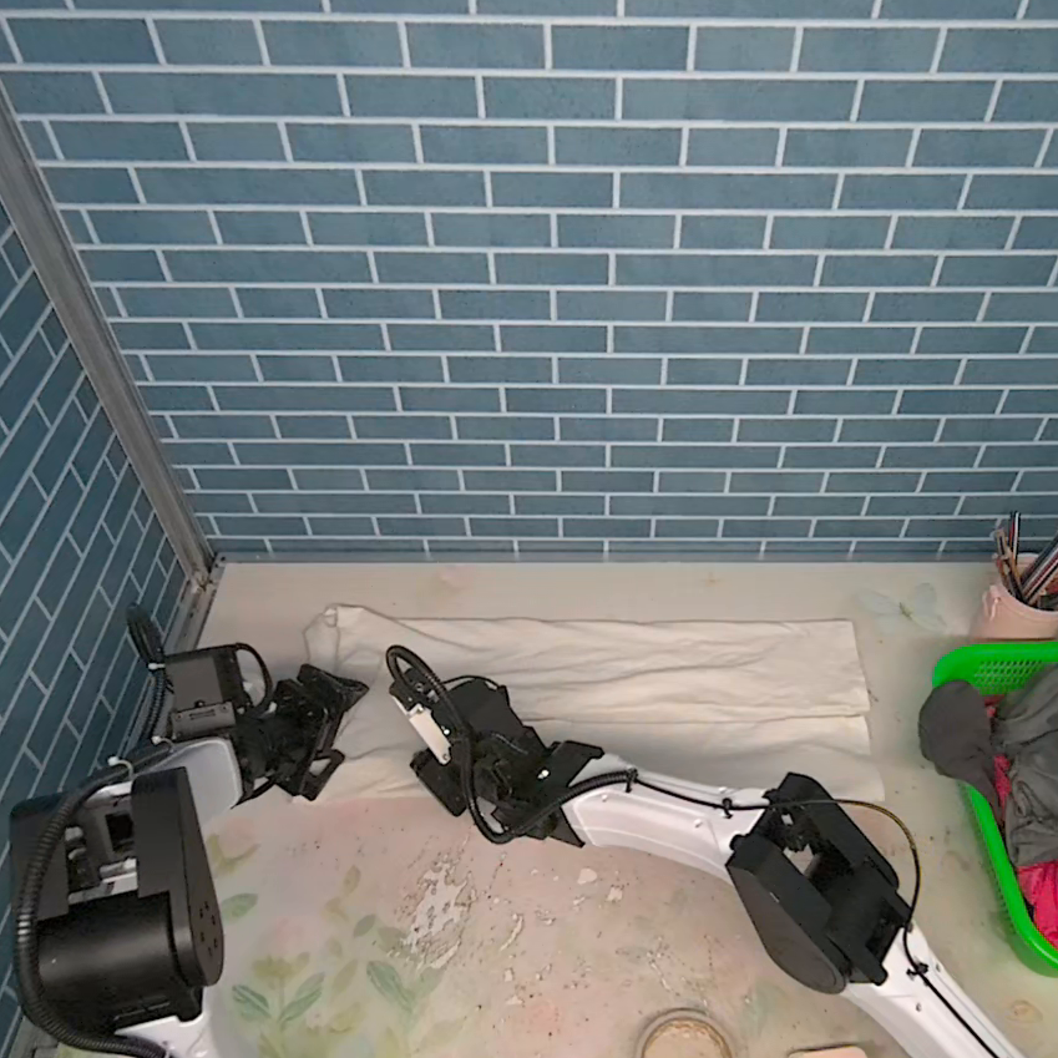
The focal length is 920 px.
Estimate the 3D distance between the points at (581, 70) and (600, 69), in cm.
1.7
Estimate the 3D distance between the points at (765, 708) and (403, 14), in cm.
77.0
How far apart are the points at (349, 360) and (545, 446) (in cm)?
24.8
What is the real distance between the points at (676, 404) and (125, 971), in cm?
82.5
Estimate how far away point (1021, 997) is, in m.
0.87
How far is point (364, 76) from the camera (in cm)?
81.6
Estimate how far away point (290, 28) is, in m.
0.79
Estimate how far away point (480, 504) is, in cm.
121.1
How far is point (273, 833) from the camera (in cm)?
97.5
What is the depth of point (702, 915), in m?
0.92
